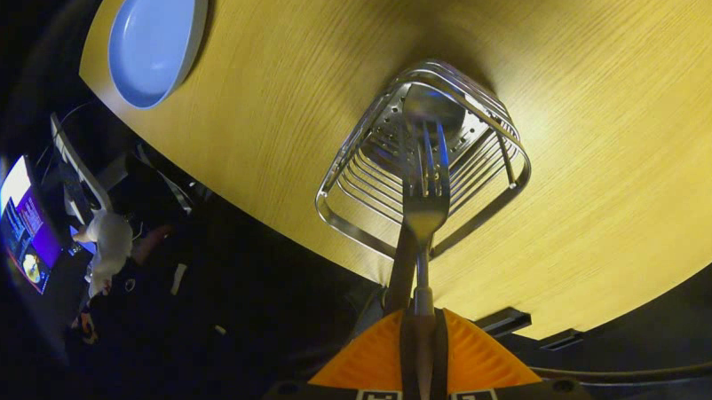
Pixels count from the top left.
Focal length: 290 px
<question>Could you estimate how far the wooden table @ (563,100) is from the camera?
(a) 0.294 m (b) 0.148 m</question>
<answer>(b)</answer>
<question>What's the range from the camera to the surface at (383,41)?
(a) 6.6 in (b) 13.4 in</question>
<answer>(a)</answer>
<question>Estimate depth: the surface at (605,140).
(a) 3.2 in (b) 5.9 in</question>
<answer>(b)</answer>
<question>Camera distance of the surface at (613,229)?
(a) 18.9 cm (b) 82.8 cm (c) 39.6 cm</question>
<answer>(a)</answer>
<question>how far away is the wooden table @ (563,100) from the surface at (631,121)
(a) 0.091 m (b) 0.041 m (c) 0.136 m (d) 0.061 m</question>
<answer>(d)</answer>
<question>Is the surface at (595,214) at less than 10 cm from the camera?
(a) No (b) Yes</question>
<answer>(a)</answer>
